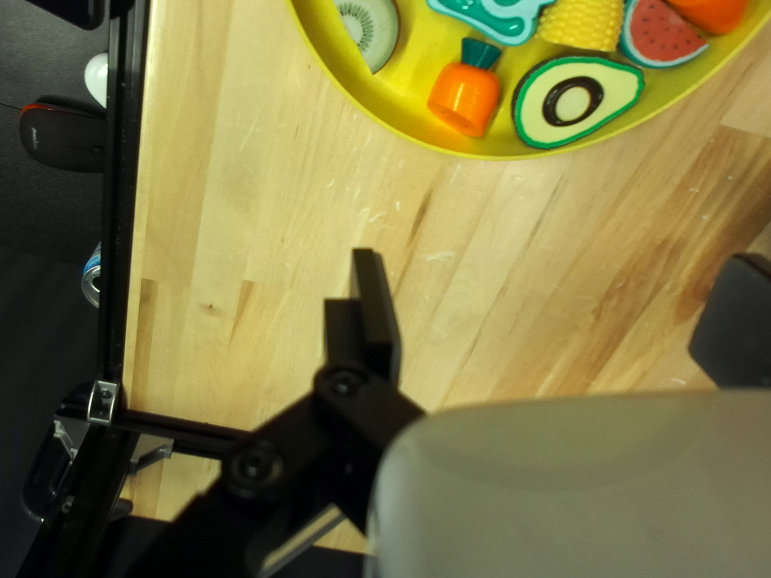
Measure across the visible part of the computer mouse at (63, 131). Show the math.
Actual size: about 6.3 cm
Opposite edges: (58, 168), (67, 108)
Size in pixels = sqrt((67 - 58)^2 + (168 - 108)^2) = 61 px
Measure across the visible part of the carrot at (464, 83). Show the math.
Actual size: about 3.3 cm
Opposite edges: (440, 73), (499, 98)
Size in pixels = sqrt((499 - 440)^2 + (98 - 73)^2) = 64 px
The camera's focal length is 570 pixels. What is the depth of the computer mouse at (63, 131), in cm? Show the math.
Depth = focal length * actual size / size in pixels = 570 * 6.3 / 61 = 58.9 cm
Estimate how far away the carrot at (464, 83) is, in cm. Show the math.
Depth = focal length * actual size / size in pixels = 570 * 3.3 / 64 = 29.4 cm
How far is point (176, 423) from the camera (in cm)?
48.5
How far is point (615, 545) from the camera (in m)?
0.06
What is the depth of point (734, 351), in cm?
13.5
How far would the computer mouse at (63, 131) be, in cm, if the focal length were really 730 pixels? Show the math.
Depth = focal length * actual size / size in pixels = 730 * 6.3 / 61 = 75.4 cm
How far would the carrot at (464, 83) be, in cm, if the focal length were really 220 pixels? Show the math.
Depth = focal length * actual size / size in pixels = 220 * 3.3 / 64 = 11.3 cm
